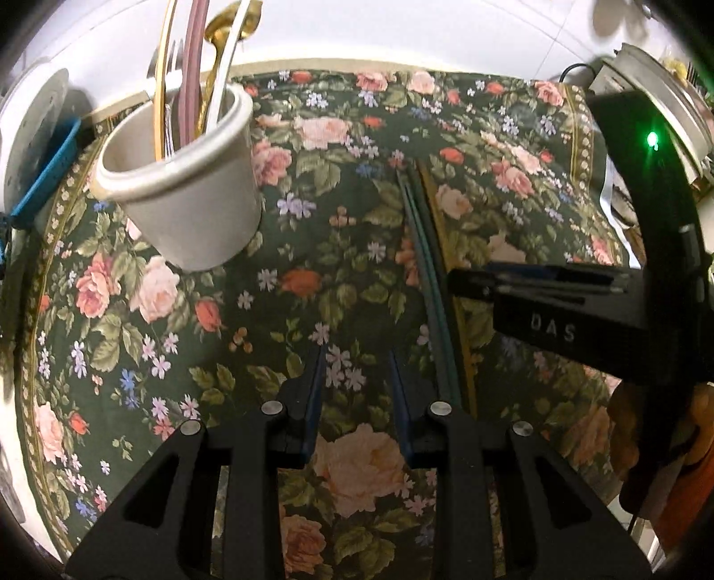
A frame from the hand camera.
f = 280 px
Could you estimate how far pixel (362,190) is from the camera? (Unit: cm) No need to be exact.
21

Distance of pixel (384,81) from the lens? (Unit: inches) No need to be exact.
11

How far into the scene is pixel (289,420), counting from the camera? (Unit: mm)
72

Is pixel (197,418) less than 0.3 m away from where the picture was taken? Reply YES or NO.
YES

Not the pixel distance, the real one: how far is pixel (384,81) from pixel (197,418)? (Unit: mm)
393

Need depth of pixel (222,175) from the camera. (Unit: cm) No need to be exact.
11

